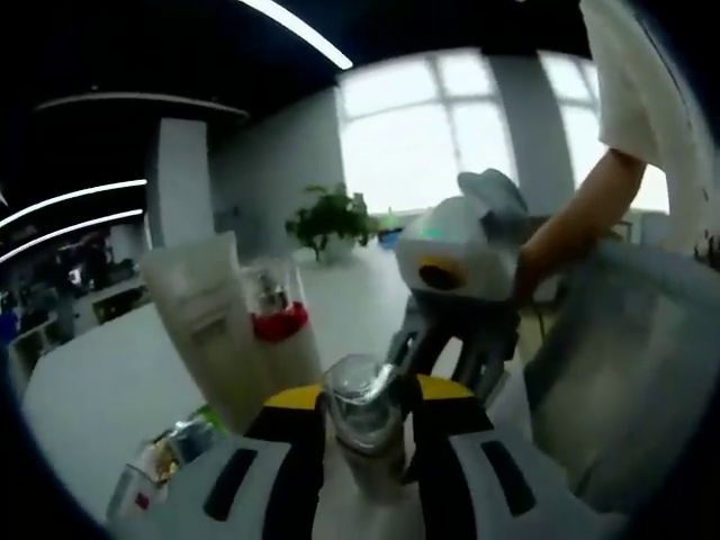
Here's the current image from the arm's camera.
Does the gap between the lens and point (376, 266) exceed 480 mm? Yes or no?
Yes
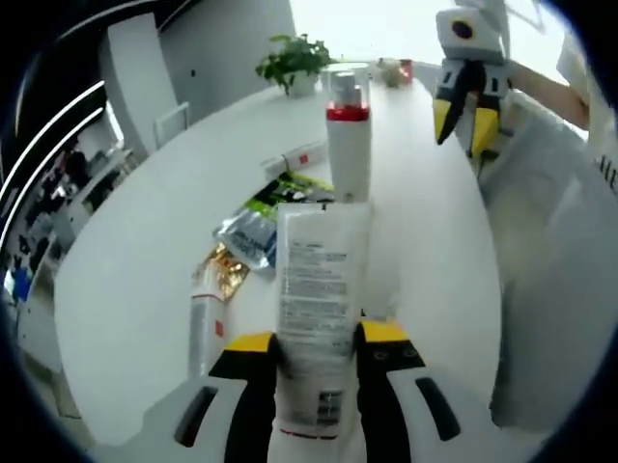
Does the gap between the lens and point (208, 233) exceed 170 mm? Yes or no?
Yes
